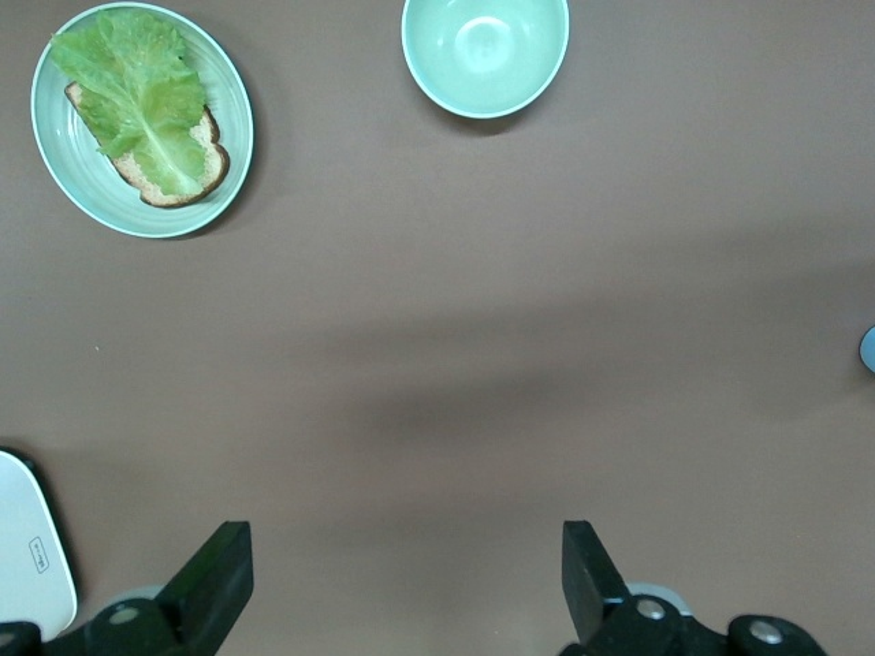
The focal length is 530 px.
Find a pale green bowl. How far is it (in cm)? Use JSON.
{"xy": [484, 52], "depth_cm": 46.6}
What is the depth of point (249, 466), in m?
0.574
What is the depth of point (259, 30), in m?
0.476
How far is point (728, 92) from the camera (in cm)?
47.9
